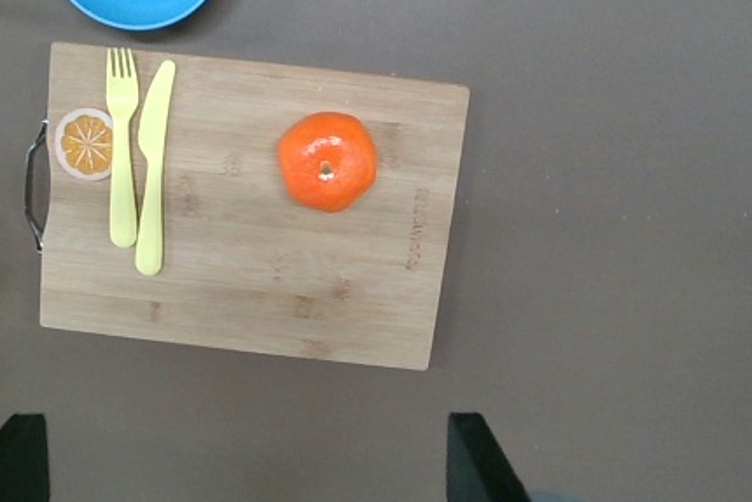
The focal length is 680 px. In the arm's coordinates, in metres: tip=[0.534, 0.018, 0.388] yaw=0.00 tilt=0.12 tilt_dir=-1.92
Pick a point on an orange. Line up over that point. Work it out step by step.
Orange: pixel (327, 154)
Going straight down, the gripper lands at: (297, 167)
Error right in the picture ≈ 0.022 m
Error up in the picture ≈ 0.010 m
Picture right, in the arm's axes = (cos(yaw), sin(yaw)) = (cos(0.00), sin(0.00)) = (1.000, 0.000)
Picture up, in the arm's axes = (-sin(yaw), cos(yaw)) = (0.000, 1.000)
Move = error right * picture right + error up * picture up = 0.022 * (1.000, 0.000) + 0.010 * (0.000, 1.000) = (0.022, 0.010) m
Target = tip + move = (0.534, 0.018) + (0.022, 0.010) = (0.556, 0.028) m
Length of the move = sqrt(0.022^2 + 0.010^2) = 0.024 m
Lined up already (within 0.02 m)? 0.024 >= 0.02, so no
